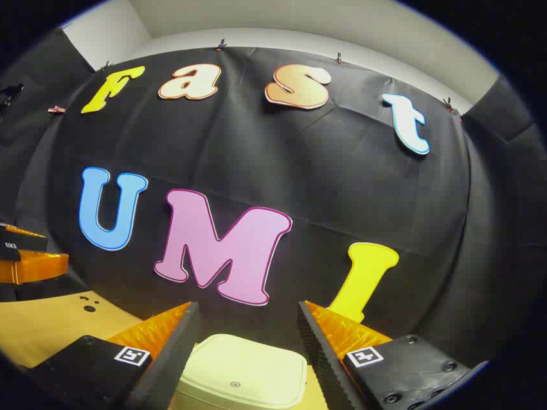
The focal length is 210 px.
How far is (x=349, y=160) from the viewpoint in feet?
1.718

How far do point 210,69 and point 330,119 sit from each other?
47.4cm

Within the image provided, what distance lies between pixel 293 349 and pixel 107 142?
98.2 centimetres

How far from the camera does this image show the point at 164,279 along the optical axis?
1.664 feet

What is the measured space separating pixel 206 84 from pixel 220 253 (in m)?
0.617

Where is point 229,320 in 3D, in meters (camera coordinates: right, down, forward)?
(-0.121, 0.383, 0.501)

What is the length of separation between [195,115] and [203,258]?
1.554 ft

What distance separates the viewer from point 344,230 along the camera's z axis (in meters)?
0.496

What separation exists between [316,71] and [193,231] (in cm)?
72.1

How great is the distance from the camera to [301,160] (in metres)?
0.523

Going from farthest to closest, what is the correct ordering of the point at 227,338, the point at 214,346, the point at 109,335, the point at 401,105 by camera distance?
the point at 401,105 → the point at 109,335 → the point at 227,338 → the point at 214,346

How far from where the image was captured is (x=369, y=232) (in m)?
0.496

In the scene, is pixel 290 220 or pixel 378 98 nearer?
pixel 290 220

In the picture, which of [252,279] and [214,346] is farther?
[252,279]

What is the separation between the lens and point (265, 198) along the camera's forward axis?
50.8 centimetres

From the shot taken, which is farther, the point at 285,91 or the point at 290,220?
the point at 285,91

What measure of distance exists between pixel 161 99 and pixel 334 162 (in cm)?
58.7

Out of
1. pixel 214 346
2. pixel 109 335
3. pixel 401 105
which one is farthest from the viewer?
pixel 401 105

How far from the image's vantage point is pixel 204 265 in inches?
19.56

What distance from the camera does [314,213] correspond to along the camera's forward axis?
0.502 meters

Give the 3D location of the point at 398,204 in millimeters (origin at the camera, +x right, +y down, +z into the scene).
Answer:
(360, -9, 509)

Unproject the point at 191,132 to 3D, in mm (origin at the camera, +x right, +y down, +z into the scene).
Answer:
(-232, -243, 531)

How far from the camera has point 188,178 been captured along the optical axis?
51.6 cm
